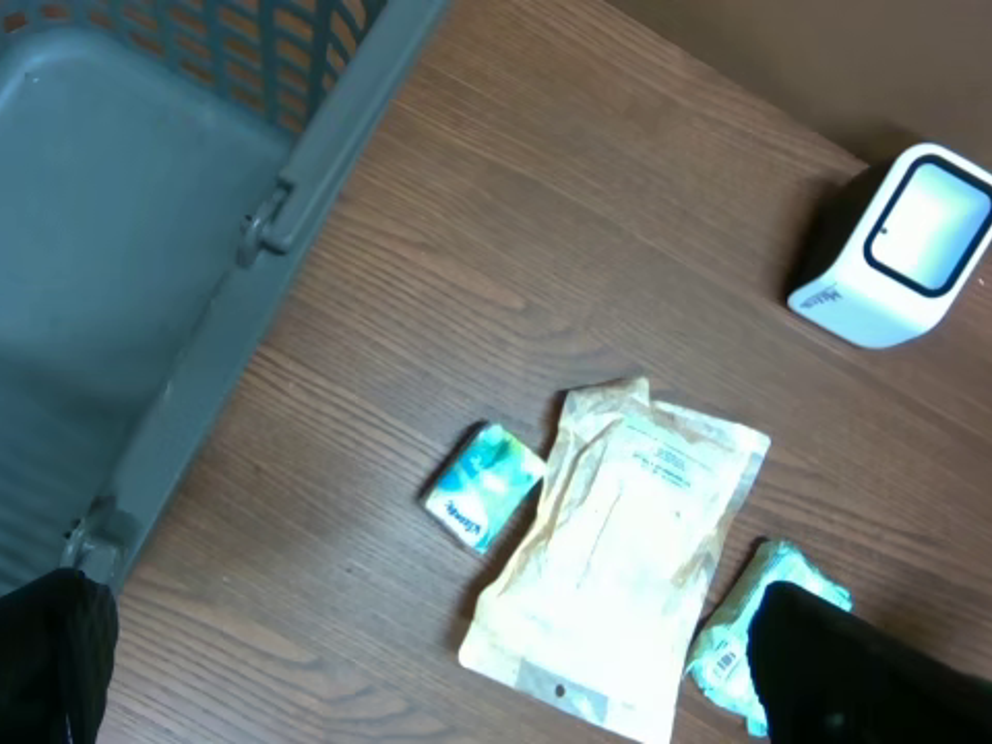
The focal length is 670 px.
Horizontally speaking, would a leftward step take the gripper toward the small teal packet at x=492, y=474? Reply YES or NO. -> NO.
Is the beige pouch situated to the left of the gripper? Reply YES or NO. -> NO.
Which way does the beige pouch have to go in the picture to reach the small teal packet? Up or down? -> up
